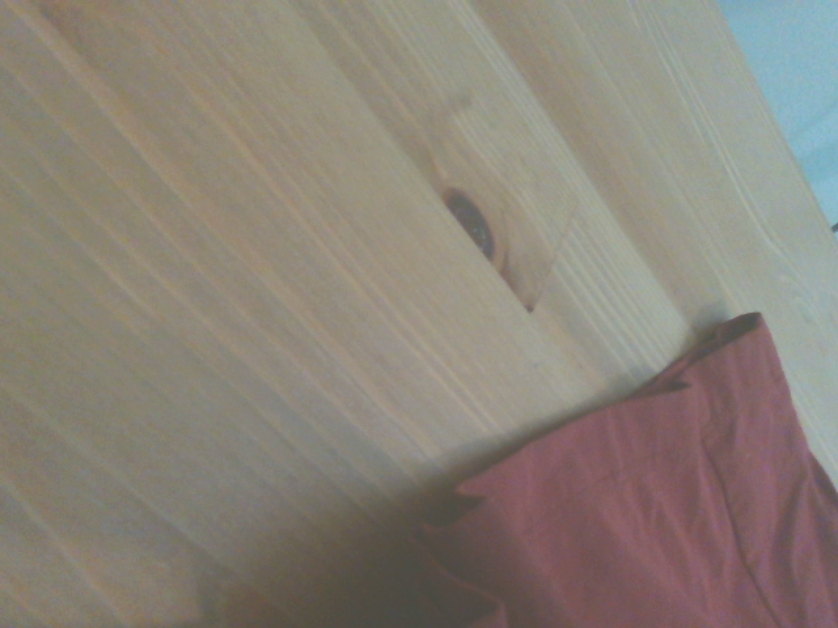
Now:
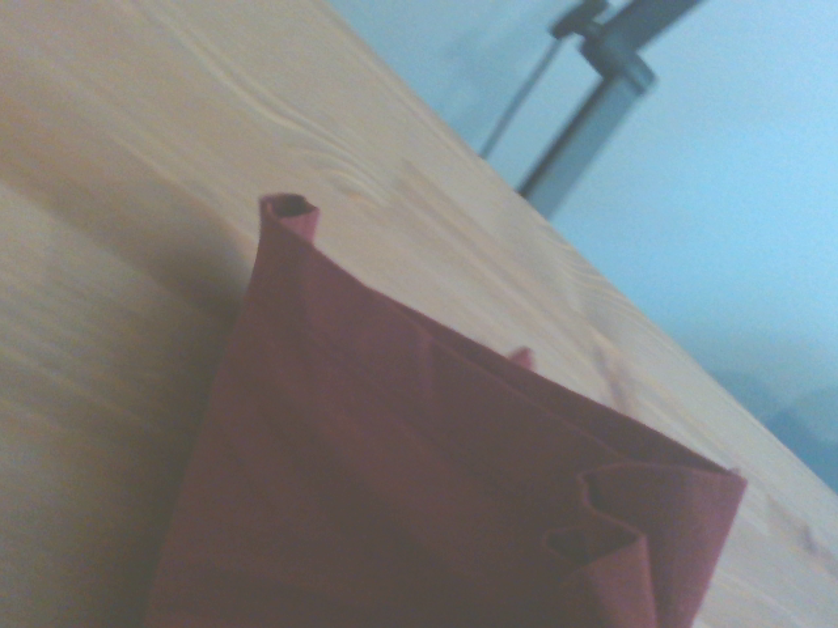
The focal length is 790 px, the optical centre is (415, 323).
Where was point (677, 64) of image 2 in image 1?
out of view
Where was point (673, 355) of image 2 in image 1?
out of view
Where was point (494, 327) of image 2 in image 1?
out of view
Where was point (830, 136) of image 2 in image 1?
out of view
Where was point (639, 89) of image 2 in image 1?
out of view
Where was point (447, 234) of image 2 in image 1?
out of view
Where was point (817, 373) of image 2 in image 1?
out of view
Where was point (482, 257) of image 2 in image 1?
out of view
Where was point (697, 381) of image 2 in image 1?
out of view
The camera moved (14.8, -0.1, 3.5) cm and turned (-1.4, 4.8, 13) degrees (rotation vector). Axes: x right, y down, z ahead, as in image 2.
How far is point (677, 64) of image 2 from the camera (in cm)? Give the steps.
Same point in image 1: out of view, so can't triangulate
Depth by eye ≈ 69.0 cm
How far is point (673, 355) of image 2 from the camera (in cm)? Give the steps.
Same point in image 1: out of view, so can't triangulate
Depth by eye ≈ 49.6 cm
